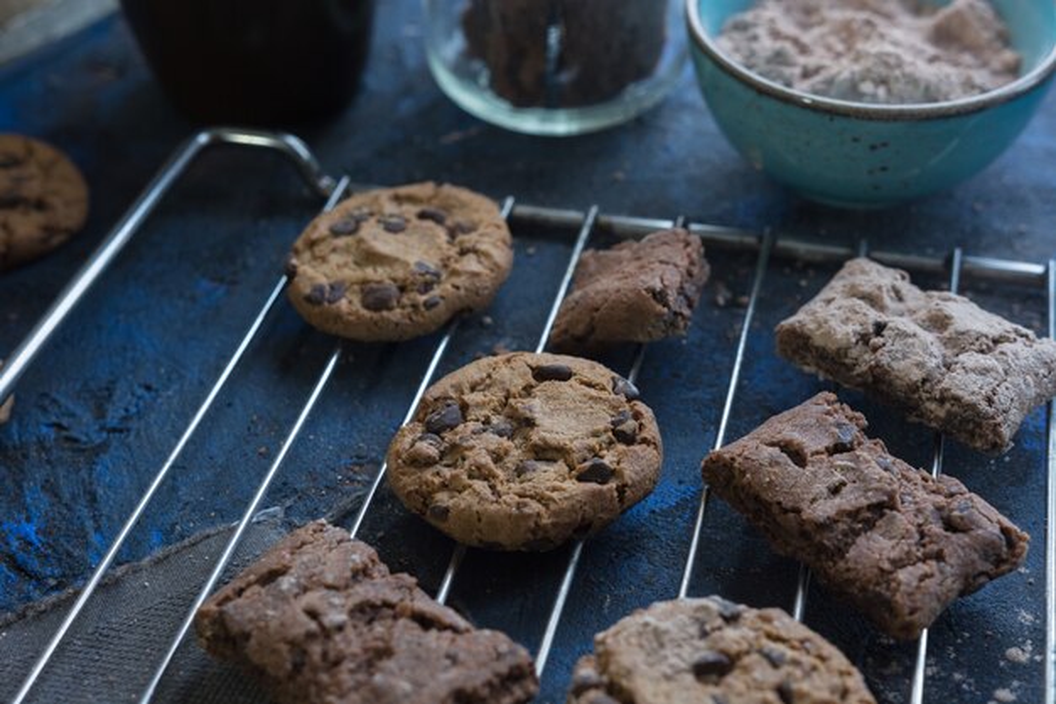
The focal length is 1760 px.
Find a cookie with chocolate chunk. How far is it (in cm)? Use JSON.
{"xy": [527, 451], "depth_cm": 41.6}
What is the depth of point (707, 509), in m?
0.426
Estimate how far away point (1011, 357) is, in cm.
42.7
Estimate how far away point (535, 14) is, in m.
0.525
